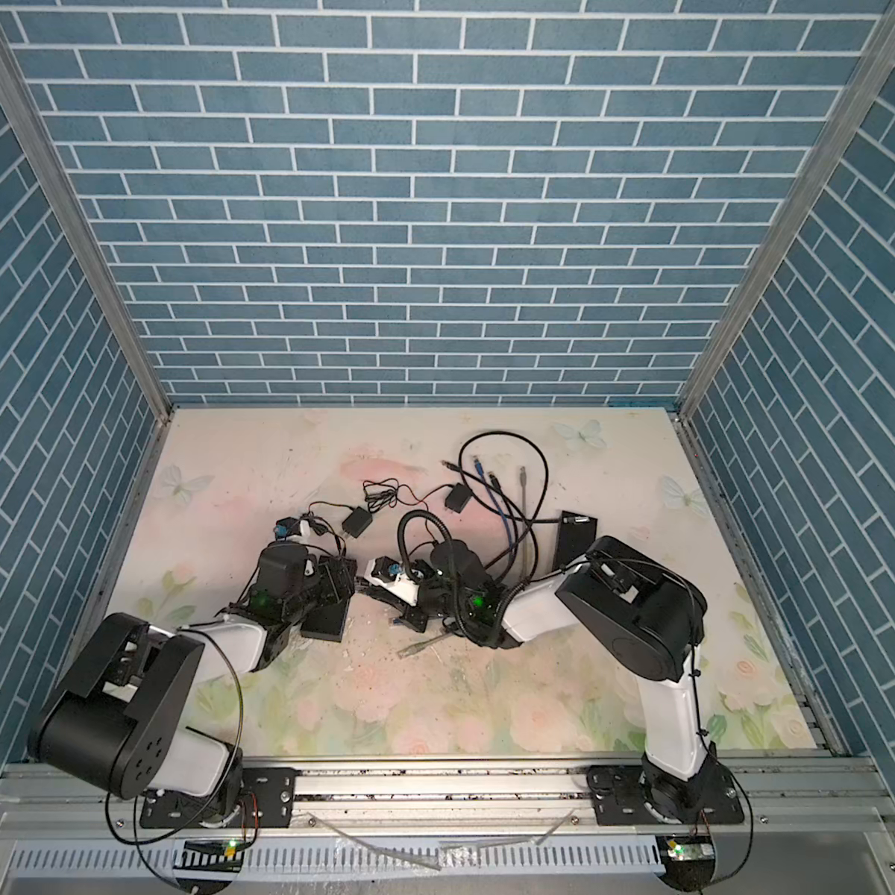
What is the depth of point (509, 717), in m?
0.82
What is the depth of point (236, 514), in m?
1.06
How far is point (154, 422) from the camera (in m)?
1.27
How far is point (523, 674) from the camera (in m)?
0.86
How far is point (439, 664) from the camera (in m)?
0.88
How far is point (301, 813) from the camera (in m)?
0.74
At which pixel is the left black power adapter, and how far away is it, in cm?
(359, 520), 103.0 cm
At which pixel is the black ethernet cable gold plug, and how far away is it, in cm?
(461, 470), 111.6 cm
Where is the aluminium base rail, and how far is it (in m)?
(291, 826), 0.733 m
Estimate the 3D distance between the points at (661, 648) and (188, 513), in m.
0.86
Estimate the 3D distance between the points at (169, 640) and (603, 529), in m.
0.81
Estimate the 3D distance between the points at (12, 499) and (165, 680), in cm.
51.1
